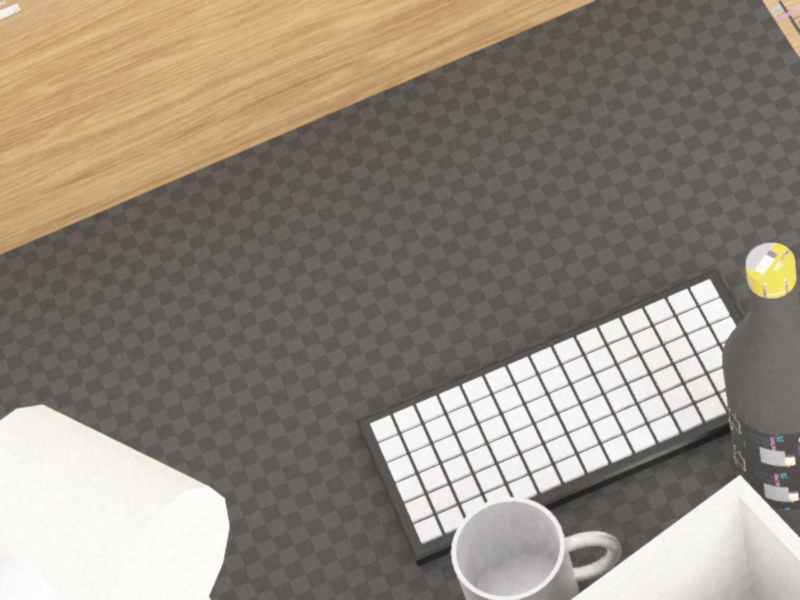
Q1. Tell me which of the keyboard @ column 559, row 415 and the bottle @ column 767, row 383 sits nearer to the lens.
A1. bottle

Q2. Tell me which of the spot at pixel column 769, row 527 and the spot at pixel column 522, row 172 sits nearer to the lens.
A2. spot at pixel column 769, row 527

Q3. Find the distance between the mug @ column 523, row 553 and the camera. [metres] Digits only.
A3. 1.69

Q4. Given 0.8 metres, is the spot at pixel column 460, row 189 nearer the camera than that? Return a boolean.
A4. false

